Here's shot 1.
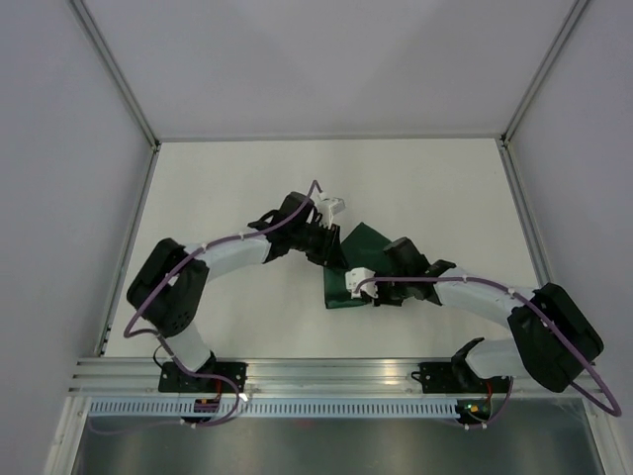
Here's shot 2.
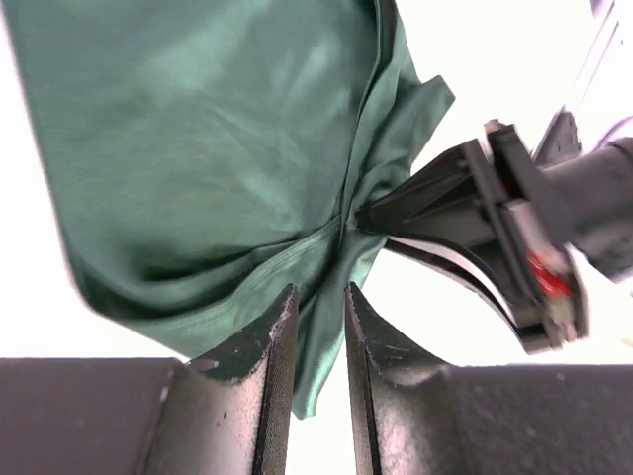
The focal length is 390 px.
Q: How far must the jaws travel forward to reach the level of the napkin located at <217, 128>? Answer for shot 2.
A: 8.9 centimeters
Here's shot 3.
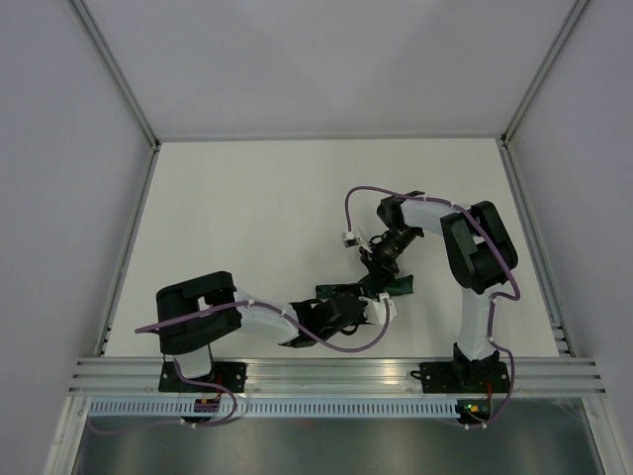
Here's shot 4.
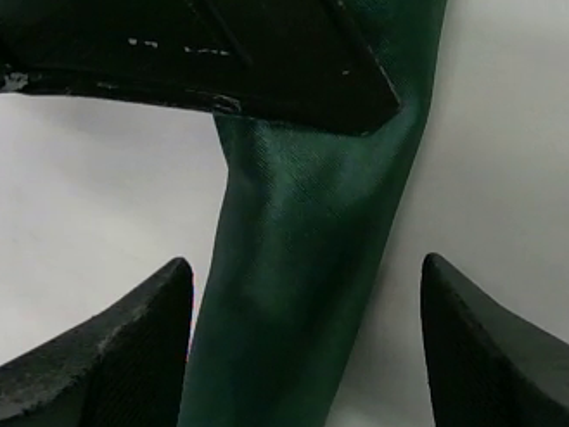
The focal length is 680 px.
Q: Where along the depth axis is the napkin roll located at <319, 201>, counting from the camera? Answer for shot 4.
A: 15.7 centimeters
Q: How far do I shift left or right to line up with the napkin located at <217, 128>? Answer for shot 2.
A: 5.2 centimeters to the left
